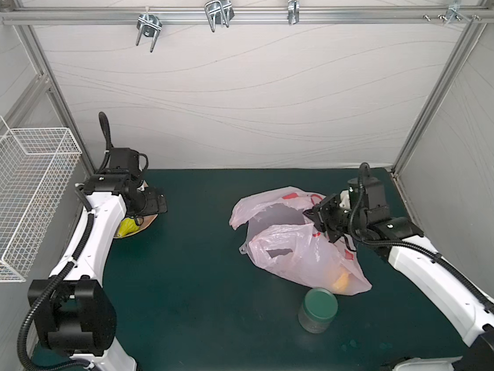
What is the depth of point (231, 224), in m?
0.969
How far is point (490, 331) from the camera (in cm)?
42.2
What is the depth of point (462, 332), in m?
0.463
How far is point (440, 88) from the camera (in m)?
0.999
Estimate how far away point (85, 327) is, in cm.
45.4
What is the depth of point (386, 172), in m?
1.268
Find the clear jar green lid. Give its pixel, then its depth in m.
(315, 316), 0.777 m
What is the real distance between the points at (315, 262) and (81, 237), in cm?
53.1
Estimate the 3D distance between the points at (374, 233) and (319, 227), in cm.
17.1
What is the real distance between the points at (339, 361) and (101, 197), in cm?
69.3
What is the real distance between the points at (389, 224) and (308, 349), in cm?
42.9
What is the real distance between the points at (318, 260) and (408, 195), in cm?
66.4
